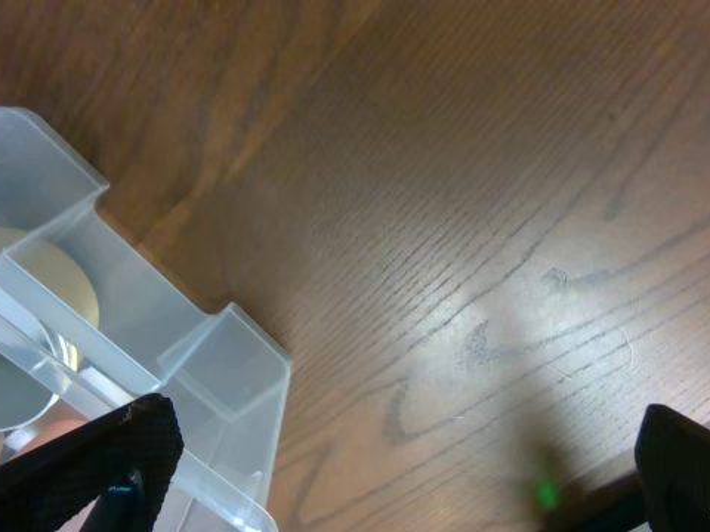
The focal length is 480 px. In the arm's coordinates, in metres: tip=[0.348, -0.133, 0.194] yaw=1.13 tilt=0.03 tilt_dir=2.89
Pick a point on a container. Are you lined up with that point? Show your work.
Container: at (39, 260)
Where the gripper would land: (405, 187)
Gap right in the picture ≈ -0.217 m
Gap up in the picture ≈ -0.038 m
Picture right, in the arm's axes = (cos(yaw), sin(yaw)) = (cos(1.13), sin(1.13)) = (0.427, 0.904)
Picture up, in the arm's axes = (-sin(yaw), cos(yaw)) = (-0.904, 0.427)
Move = gap right × picture right + gap up × picture up = -0.217 × (0.427, 0.904) + (-0.038) × (-0.904, 0.427) = (-0.058, -0.212) m
Target = tip + move = (0.348, -0.133) + (-0.058, -0.212) = (0.290, -0.345) m
Length of the move = √((-0.058)² + (-0.212)²) = 0.220 m
Lined up (within 0.02 m)? 0.220 ≥ 0.02, so no
